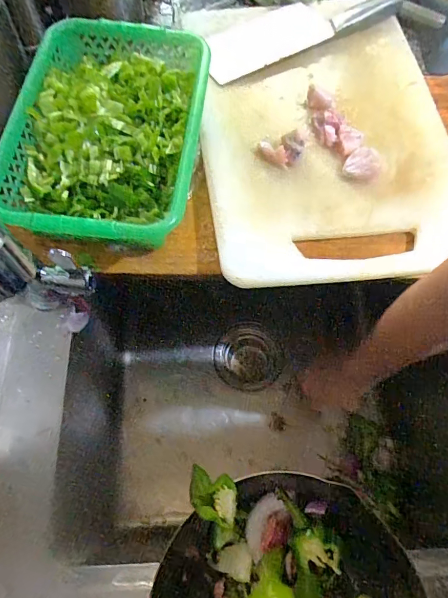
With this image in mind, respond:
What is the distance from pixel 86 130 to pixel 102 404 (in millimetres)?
373

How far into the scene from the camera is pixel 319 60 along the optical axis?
539 millimetres

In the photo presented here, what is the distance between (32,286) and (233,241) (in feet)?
0.690

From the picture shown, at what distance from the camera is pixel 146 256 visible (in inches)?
16.53

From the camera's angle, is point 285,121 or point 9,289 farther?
point 285,121

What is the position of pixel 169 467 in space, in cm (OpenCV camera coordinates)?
(-7.9, 24.6, 57.8)

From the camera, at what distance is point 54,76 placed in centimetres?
43.8

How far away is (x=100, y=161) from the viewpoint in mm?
397

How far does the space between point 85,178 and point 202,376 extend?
1.178 feet

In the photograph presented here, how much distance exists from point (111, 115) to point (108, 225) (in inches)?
5.37

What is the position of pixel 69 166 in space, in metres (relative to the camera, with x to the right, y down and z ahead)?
(-0.148, -0.127, 0.397)

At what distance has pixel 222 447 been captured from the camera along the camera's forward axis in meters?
0.597

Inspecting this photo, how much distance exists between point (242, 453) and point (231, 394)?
90 mm

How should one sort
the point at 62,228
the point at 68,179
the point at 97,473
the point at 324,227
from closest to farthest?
the point at 62,228
the point at 68,179
the point at 324,227
the point at 97,473

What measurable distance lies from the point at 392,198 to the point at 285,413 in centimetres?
34.4

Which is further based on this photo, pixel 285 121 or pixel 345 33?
pixel 345 33

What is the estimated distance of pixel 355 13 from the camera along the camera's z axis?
0.561m

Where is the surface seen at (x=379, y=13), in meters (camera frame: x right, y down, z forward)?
(0.210, -0.385, 0.566)

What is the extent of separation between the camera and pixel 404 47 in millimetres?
571

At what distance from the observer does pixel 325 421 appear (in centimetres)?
60.1

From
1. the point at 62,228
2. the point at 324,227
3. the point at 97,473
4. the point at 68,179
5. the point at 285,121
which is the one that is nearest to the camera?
the point at 62,228

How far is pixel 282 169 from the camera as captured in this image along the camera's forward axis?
1.497 ft

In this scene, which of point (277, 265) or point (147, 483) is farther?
point (147, 483)
